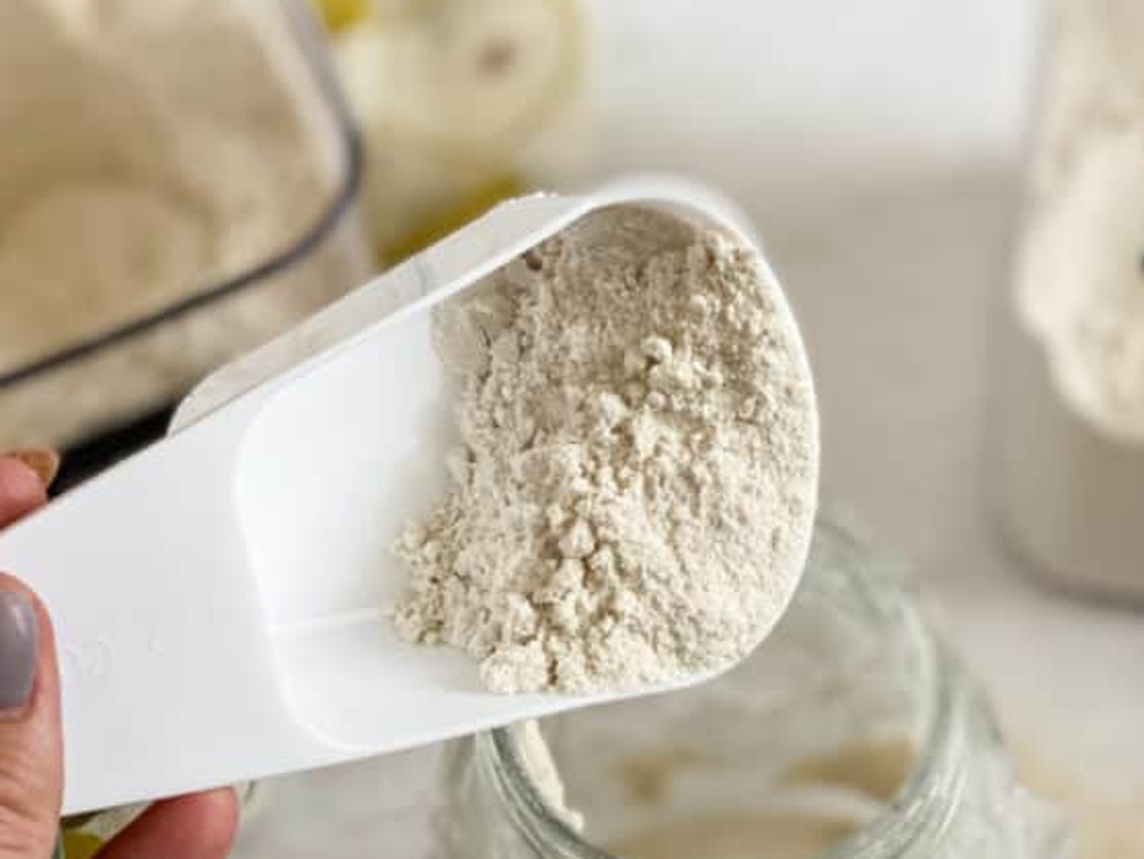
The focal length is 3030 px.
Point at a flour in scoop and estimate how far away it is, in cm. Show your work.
Location: (619, 461)
Edges: (551, 689), (687, 220)
Apparent size = sqrt((687 - 551)^2 + (689 - 220)^2) = 488 px
Actual size ≈ 6.2 cm
Depth = focal length * actual size / apparent size = 3030 * 6.2 / 488 = 38.5 cm
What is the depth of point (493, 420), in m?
0.392
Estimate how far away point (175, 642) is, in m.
0.387
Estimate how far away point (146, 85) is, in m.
0.534
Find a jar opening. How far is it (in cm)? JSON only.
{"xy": [752, 767], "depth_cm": 49.5}
